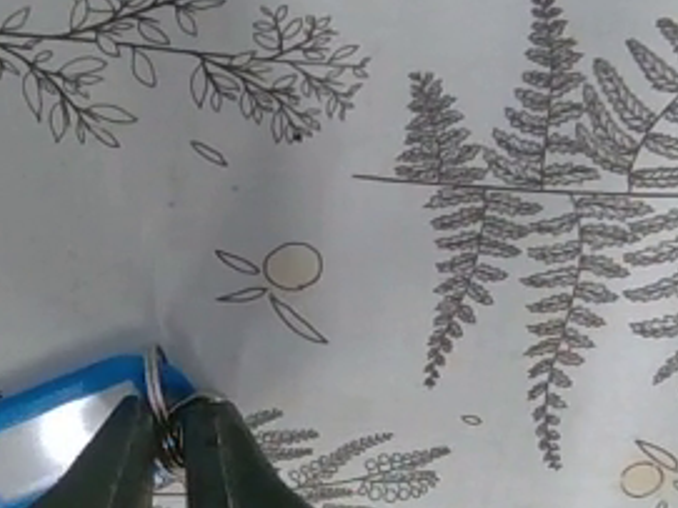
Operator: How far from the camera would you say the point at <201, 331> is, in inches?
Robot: The point at <201, 331> sits about 5.8 in away.
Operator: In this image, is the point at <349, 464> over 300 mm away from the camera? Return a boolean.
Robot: False
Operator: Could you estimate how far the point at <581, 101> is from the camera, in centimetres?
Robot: Around 14.4 cm.
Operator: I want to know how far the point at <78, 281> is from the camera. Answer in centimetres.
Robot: Looks like 14.0 cm.
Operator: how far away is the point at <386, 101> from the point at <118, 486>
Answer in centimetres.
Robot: Somewhere around 6.6 cm.
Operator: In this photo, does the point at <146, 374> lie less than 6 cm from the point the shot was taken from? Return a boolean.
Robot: False
